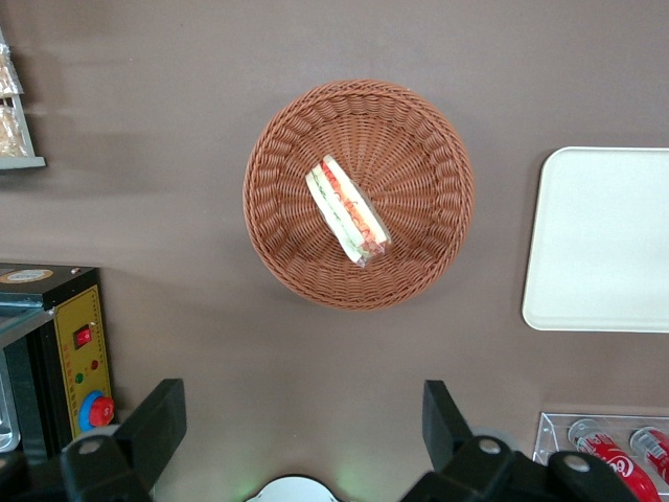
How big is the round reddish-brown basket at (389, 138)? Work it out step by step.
True size ≈ 28.9 cm
Edge pixels: (358, 80), (358, 309)
Size in pixels = 309 - 80 = 229 px
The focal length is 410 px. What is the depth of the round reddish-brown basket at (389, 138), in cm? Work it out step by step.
Depth = focal length × true size / size in pixels = 410 × 28.9 / 229 = 51.7 cm
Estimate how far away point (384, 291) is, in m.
0.562
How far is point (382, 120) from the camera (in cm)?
52.6
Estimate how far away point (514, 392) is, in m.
0.640
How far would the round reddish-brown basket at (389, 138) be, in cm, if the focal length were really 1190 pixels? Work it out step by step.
Depth = focal length × true size / size in pixels = 1190 × 28.9 / 229 = 150.2 cm
